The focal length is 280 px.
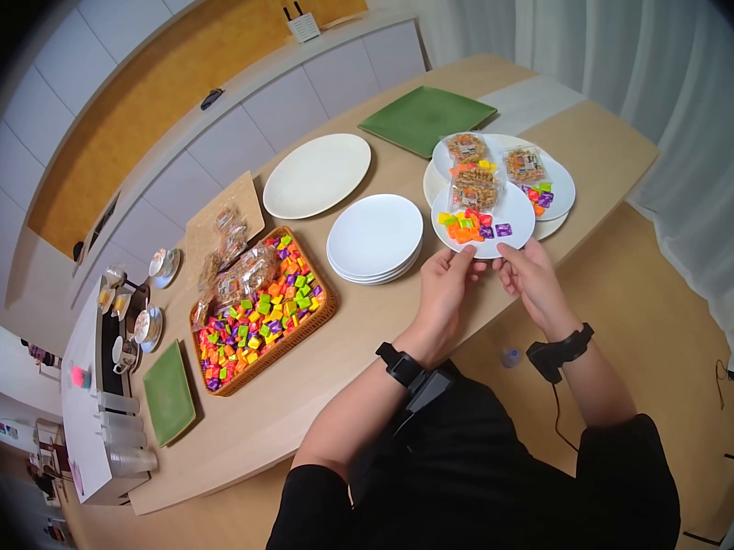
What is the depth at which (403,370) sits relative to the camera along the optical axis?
35.1 centimetres

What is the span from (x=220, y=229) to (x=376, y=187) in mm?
454

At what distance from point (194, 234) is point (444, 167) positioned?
75.2cm

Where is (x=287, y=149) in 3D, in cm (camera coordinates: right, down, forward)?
(-27.9, -43.4, 87.8)

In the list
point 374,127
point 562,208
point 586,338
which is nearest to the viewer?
point 586,338

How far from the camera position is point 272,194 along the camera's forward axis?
2.324 ft

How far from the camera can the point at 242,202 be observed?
30.01 inches

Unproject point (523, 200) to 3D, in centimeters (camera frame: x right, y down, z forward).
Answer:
(26.4, -13.0, 41.5)

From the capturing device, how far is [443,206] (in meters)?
0.460

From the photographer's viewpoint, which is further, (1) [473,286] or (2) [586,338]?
(1) [473,286]

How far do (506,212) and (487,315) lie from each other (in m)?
0.177

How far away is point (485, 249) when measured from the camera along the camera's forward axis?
0.409 meters

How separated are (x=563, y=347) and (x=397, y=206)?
0.363 m

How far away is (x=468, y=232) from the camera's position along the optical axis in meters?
0.421

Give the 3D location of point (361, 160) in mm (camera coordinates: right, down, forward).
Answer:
(-16, -273, 635)

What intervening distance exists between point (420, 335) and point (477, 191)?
0.261 meters

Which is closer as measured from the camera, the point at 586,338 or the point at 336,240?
the point at 586,338

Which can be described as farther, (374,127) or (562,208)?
(374,127)

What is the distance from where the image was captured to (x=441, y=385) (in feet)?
1.114

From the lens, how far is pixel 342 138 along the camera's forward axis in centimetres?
68.2

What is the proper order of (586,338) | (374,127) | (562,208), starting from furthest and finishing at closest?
(374,127) → (562,208) → (586,338)

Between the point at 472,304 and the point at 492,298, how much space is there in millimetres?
40

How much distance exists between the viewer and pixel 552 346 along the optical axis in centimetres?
32.5
